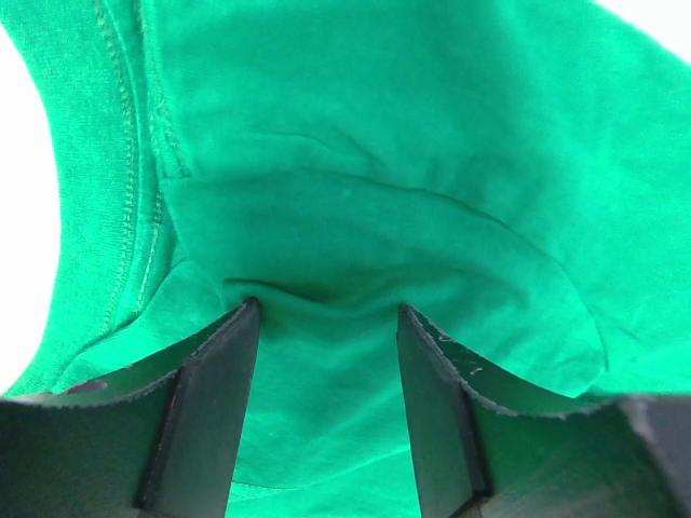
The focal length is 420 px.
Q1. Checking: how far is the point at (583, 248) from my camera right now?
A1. about 159 millimeters

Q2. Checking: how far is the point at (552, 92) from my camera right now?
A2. about 125 millimeters

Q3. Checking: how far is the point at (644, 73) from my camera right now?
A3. about 129 millimeters

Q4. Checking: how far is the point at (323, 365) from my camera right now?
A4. about 159 millimeters

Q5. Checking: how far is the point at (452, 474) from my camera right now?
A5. about 77 millimeters

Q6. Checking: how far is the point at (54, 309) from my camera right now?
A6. about 137 millimeters

